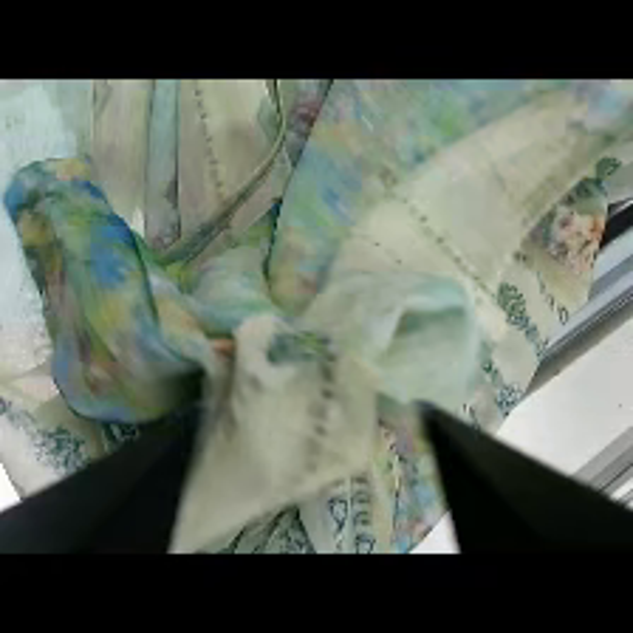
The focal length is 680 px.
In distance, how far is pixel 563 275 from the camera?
37.2cm

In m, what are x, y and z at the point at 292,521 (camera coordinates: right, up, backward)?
(-0.002, -0.093, -0.325)

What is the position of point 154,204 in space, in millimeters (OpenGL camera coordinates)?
(-62, 53, -295)

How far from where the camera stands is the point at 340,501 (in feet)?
1.06

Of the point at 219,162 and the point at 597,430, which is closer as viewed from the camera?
the point at 219,162

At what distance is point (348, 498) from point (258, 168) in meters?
0.16

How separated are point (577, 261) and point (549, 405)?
86 millimetres

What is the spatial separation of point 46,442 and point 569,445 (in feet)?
0.97

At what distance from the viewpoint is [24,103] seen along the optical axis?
0.28 m

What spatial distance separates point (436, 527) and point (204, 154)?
0.23 meters

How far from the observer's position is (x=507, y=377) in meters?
0.36

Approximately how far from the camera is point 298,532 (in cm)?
32.3

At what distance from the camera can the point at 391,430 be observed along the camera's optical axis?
34.9cm

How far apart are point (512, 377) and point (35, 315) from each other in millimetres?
240

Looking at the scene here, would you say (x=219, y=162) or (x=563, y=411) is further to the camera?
(x=563, y=411)

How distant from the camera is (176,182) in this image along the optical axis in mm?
298

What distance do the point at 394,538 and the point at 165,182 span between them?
8.17 inches

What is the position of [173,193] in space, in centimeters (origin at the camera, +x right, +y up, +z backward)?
(-5.3, 5.9, -29.8)

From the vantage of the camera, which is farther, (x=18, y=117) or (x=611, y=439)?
(x=611, y=439)

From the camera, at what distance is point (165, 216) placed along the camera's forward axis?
0.30 meters

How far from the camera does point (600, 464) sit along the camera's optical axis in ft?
1.36
